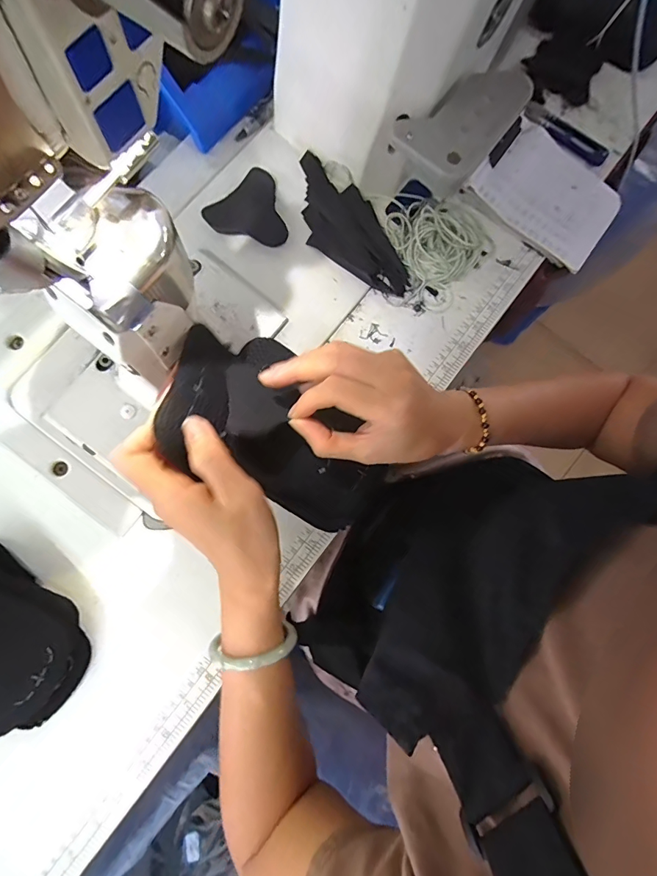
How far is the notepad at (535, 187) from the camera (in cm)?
42.8
